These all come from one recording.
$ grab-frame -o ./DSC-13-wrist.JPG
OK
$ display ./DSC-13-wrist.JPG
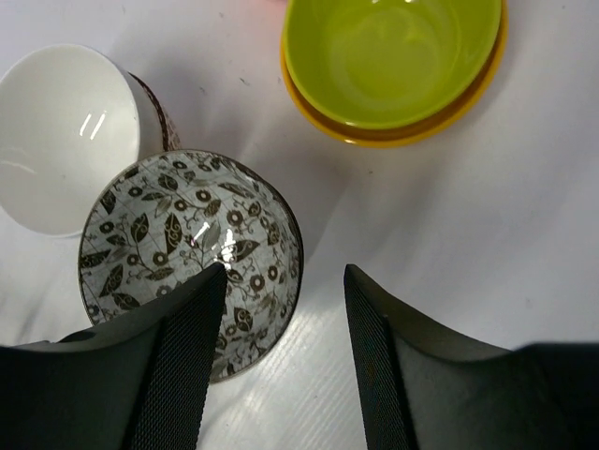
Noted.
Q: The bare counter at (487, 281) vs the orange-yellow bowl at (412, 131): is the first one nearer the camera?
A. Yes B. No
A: B
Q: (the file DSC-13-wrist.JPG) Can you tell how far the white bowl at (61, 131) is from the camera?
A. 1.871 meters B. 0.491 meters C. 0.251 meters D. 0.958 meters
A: C
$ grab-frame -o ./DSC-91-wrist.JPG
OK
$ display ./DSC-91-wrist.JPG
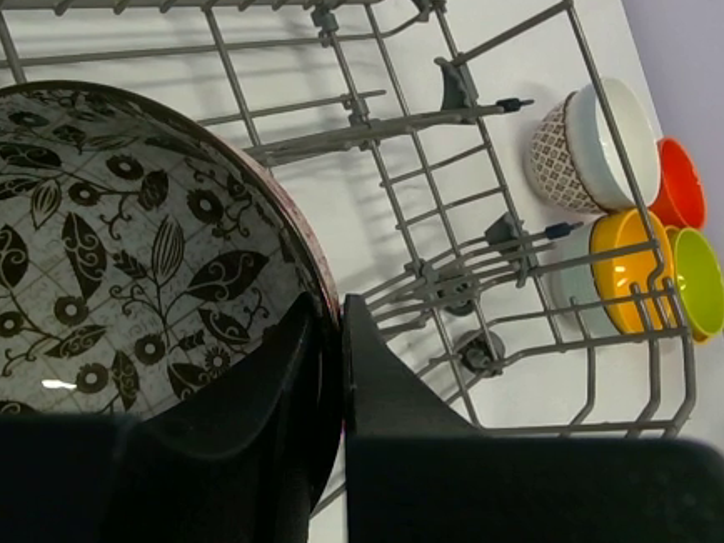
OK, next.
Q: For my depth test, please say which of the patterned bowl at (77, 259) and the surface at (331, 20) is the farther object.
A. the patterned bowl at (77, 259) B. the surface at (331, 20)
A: B
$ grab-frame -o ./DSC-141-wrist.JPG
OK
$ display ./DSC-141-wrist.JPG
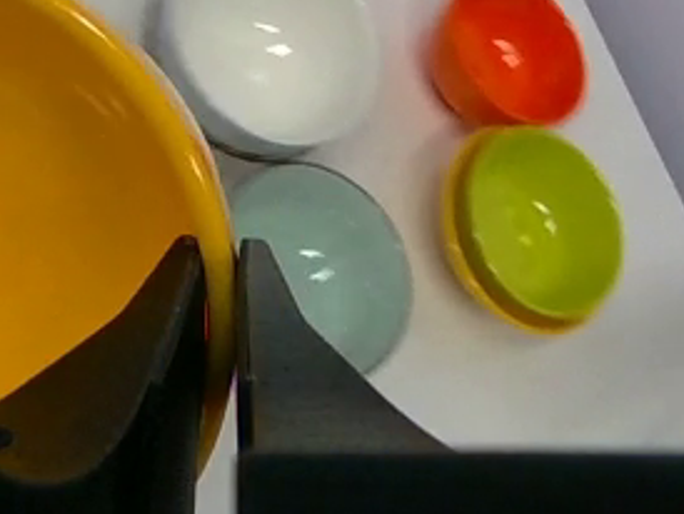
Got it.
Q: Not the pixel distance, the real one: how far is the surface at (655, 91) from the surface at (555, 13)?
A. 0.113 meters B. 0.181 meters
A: B
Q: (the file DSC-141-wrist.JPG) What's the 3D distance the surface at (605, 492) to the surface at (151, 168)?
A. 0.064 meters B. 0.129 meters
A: B
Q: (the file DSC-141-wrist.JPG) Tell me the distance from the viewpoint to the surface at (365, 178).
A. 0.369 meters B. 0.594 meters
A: B
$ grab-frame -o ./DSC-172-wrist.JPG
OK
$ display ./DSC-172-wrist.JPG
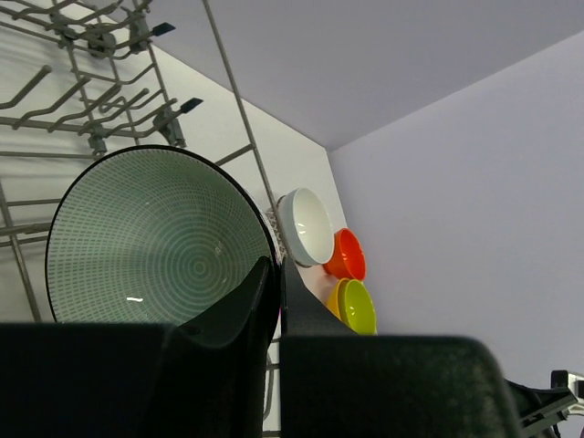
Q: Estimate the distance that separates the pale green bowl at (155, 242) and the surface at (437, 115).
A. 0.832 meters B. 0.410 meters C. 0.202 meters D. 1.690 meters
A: A
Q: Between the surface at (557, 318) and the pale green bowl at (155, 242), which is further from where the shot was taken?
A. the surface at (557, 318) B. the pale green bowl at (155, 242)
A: A
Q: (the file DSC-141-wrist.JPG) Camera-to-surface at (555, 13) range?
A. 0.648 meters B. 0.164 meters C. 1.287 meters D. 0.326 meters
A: A
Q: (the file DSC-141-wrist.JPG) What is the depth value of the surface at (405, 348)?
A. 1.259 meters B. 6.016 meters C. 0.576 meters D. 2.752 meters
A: C
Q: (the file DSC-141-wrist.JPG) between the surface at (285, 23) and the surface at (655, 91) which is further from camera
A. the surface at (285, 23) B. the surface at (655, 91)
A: B
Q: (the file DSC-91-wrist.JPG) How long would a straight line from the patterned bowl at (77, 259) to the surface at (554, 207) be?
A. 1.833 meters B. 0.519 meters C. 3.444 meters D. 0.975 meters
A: B
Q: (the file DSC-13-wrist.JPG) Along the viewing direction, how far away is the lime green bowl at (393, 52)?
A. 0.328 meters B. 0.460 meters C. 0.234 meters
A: C
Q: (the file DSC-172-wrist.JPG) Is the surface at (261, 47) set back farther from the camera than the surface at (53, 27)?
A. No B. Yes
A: B
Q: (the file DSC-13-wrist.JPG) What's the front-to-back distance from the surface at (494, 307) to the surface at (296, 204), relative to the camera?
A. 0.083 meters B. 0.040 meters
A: B
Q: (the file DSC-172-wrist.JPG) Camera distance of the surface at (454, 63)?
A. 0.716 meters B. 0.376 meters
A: A
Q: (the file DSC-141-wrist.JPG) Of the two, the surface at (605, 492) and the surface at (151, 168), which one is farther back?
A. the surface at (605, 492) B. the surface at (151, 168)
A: B
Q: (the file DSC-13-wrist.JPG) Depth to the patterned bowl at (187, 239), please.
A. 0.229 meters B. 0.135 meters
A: A
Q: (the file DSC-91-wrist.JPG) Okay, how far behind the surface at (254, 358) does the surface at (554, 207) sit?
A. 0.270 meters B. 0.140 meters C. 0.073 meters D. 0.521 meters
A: D
